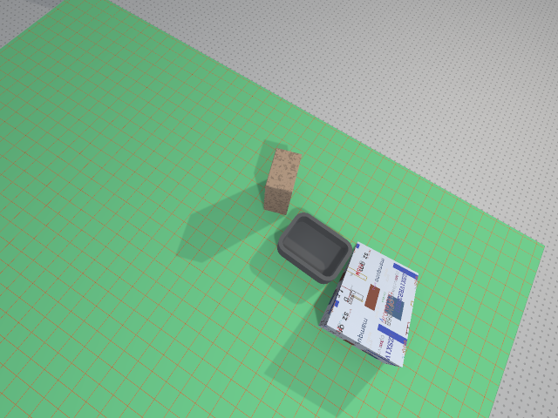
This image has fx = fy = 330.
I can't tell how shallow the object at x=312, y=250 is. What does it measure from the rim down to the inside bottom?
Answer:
2.6 centimeters
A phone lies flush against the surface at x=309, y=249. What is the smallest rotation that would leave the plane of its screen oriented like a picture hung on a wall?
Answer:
90°
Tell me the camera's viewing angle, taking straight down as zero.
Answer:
21°
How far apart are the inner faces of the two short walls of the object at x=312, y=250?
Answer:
8.8 centimeters
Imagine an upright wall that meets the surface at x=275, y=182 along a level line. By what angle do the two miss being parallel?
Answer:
89°
